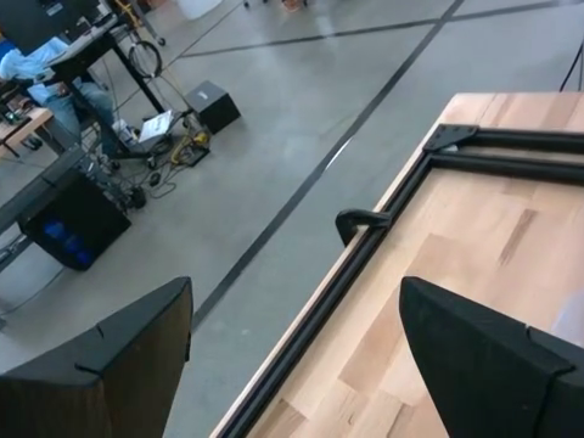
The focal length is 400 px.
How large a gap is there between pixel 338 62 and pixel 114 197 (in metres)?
1.953

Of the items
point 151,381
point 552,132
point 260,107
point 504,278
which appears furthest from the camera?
point 260,107

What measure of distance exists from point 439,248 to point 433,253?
1.0cm

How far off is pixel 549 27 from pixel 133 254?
2721 mm

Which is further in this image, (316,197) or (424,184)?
(316,197)

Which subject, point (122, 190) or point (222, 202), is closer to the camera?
point (222, 202)

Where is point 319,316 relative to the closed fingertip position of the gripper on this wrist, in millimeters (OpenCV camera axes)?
(31, 102, 383)

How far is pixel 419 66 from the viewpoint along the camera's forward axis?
8.244ft

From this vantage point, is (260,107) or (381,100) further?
(260,107)

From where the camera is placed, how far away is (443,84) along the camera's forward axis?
2.272m

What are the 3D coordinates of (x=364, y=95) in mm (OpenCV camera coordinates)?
(456, -790, 2563)

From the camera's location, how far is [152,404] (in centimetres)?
7.6

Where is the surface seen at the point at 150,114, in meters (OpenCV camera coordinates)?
(-1.380, -1.010, 3.731)

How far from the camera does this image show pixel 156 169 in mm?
3169

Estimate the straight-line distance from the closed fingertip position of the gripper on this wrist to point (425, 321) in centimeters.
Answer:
3.3

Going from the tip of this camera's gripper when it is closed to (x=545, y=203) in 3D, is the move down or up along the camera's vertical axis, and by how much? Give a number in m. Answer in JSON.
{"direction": "up", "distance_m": 0.038}

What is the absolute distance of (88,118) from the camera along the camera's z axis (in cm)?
332.4

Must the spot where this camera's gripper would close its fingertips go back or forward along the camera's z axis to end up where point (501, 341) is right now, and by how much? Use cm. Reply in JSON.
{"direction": "back", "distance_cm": 3.8}

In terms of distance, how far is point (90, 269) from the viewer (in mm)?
2552

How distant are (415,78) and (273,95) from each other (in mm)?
1147

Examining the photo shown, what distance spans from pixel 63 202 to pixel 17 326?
0.891m

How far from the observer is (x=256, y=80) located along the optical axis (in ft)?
11.500

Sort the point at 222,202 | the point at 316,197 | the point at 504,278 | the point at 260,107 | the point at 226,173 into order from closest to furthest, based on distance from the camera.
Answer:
the point at 504,278, the point at 316,197, the point at 222,202, the point at 226,173, the point at 260,107

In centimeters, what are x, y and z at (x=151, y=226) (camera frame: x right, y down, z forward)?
(-94.8, 5.3, 258.4)

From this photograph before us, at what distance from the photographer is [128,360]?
0.064 metres

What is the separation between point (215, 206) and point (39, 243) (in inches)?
46.12

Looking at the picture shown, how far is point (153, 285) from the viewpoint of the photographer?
2.150m
